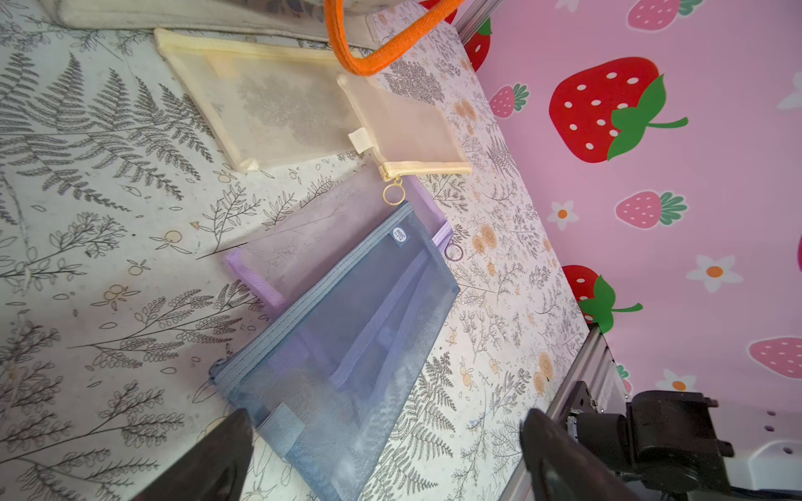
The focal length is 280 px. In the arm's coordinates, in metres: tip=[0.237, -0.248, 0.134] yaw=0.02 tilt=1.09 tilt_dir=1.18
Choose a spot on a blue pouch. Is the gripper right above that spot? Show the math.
Blue pouch: pixel (321, 380)
Going straight down, the gripper lands at: (291, 418)
Error right in the picture ≈ 0.028 m
Error up in the picture ≈ 0.023 m
Picture right, in the arm's axes = (cos(yaw), sin(yaw)) = (cos(0.02), sin(0.02)) = (1.000, 0.020)
Picture up, in the arm's axes = (-sin(yaw), cos(yaw)) = (-0.020, 1.000)
Move = error right × picture right + error up × picture up = 0.028 × (1.000, 0.020) + 0.023 × (-0.020, 1.000) = (0.028, 0.024) m
Target = tip + move = (0.237, -0.248) + (0.028, 0.024) = (0.265, -0.224) m
Distance to move = √(0.028² + 0.024²) = 0.037 m
Lined up (within 0.02 m)? 0.037 ≥ 0.02, so no
